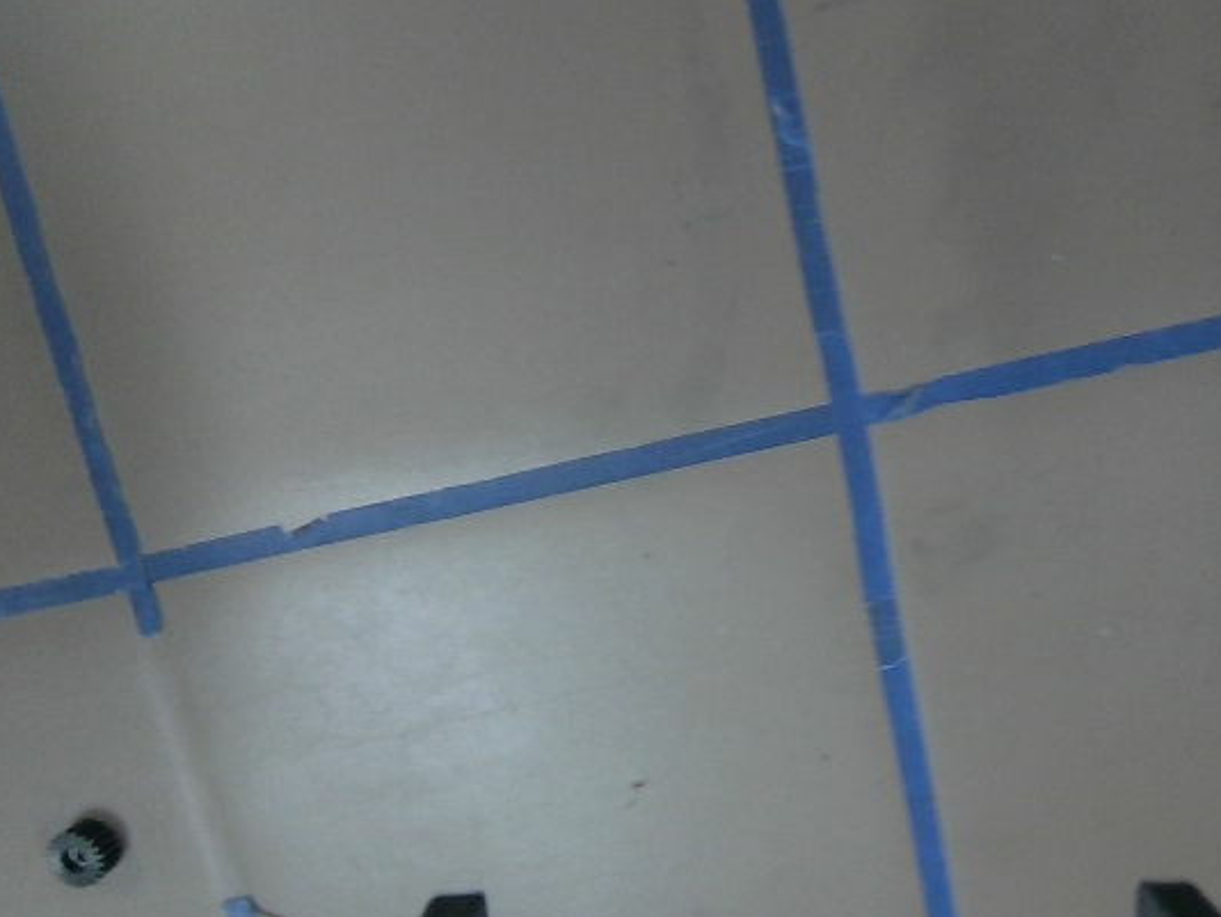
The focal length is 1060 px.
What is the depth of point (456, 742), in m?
0.37
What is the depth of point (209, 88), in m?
0.33
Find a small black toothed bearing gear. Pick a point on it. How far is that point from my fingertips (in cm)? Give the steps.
Where the fingertips would meet: at (805, 911), depth ≈ 16.0 cm
Small black toothed bearing gear: at (85, 849), depth ≈ 37.4 cm
Forward = object depth − fingertip depth = 37.4 − 16.0 = 21.4 cm
Right of the fingertips ≈ -23.8 cm
Down from the fingertips ≈ 5.6 cm
Straight-line distance = √(forward² + right² + down²) = √(21.4² + (-23.8)² + 5.6²) = 32.5 cm
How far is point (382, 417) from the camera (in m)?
0.35
